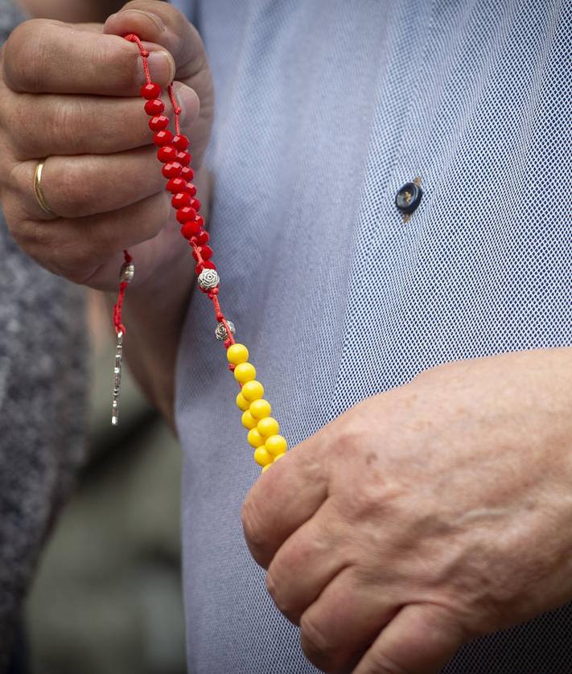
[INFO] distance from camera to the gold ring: 17.2 in.
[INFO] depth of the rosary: 16.6 in.
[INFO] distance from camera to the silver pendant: 17.9 in.
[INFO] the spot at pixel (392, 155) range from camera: 17.5 in.
